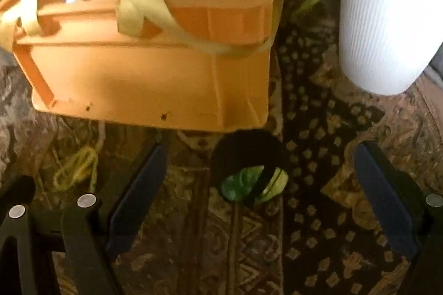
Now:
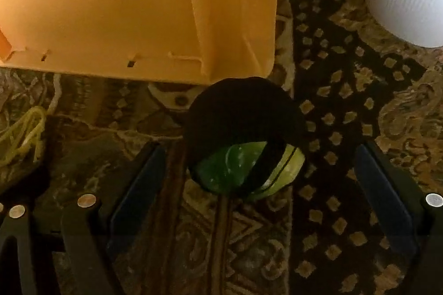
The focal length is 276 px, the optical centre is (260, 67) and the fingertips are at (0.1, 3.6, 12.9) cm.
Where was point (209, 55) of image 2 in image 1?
[223, 112]
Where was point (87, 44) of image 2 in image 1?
[128, 101]
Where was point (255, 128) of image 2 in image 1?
[257, 160]
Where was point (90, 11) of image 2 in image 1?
[134, 80]
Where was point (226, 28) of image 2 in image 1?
[236, 94]
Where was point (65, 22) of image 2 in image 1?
[109, 85]
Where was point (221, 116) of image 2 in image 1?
[236, 152]
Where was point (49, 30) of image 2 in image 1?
[95, 88]
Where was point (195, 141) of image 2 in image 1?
[217, 170]
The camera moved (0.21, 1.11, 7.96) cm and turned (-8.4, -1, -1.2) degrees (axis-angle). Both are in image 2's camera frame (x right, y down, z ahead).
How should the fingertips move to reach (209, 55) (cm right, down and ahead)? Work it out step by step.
Match in image 1: (223, 112)
Lens distortion: small
Corrected for the turn = (223, 112) rotated by (8.4, 1, 1.2) degrees = (228, 70)
Disparity in x = 228 - 209 = 19 px
Pixels from centre = 228 - 260 = -32 px
Depth = (focal length * move right - pixels from centre * move ahead) / disparity = (276 * 0.21 - (-32) * 7.96) / 19 = (57.96 - (-254.72)) / 19 = 312.68 / 19 = 16.5 cm
Right of the camera = (x - centre x) * depth / focal length = (209 - 260) * 16.5 / 276 = -3.0 cm
Down from the camera = (y - centre y) * depth / focal length = (55 - 67) * 16.5 / 276 = -0.7 cm
Offset = (right, down, depth) - fingertips = (-3.0, -0.7, 16.5) - (0.1, 3.6, 12.9) = (-3.1, -4.3, 3.6) cm
Would the fingertips close on that exact spot? no
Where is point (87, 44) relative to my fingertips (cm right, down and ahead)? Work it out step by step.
Match in image 1: (128, 101)
Lens distortion: too large to triangulate
Depth: about 18.0 cm
Right of the camera: about -13.2 cm
Down from the camera: about -1.7 cm
Offset = (right, down, depth) - fingertips = (-13.2, -1.7, 18.0) - (0.1, 3.6, 12.9) = (-13.3, -5.3, 5.1) cm
Would the fingertips close on that exact spot? no
